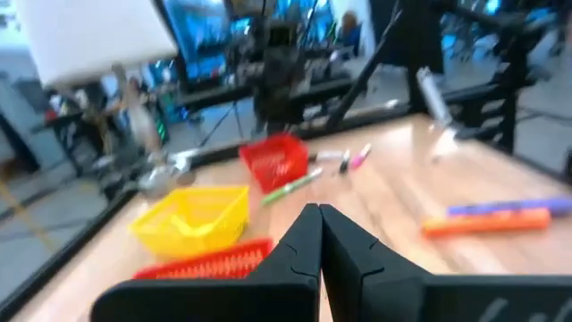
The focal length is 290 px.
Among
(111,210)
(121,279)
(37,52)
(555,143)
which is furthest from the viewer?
(555,143)

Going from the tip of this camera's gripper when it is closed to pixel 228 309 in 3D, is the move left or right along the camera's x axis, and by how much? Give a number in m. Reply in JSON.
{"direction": "left", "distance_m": 0.018}

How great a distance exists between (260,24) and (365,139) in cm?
33.0

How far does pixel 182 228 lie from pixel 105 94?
4015 millimetres

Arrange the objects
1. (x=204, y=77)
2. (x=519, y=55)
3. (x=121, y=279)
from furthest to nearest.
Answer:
(x=204, y=77) > (x=519, y=55) > (x=121, y=279)

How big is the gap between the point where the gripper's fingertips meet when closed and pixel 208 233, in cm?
28.3

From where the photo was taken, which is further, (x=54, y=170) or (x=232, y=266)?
(x=54, y=170)

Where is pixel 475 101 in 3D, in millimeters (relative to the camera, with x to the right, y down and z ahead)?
(471, -158, 721)

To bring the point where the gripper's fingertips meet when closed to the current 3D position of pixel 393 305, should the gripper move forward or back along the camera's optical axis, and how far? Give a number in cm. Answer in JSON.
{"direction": "back", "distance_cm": 6.5}

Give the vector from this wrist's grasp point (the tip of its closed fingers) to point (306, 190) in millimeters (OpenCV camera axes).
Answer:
(21, 27, 397)

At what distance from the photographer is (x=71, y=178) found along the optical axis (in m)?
3.796

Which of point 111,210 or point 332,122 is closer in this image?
point 111,210

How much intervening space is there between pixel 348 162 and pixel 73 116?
406.7 centimetres

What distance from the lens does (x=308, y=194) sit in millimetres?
494

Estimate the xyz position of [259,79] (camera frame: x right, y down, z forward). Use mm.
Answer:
(-51, -152, 518)

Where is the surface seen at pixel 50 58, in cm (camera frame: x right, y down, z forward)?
(-41.6, -18.5, 50.1)

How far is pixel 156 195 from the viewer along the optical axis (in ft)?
2.113

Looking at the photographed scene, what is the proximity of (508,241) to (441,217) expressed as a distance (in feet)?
0.235

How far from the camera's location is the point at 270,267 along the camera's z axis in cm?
6.2

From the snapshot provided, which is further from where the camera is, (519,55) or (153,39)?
(519,55)

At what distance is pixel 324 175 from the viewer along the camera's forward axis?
545mm

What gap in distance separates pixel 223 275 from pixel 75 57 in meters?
0.473

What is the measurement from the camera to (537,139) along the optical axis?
84.95 inches

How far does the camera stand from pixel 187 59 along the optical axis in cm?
110.8

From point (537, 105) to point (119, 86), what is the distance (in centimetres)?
351.4

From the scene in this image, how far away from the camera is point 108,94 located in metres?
3.700

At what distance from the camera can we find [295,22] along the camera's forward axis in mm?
522
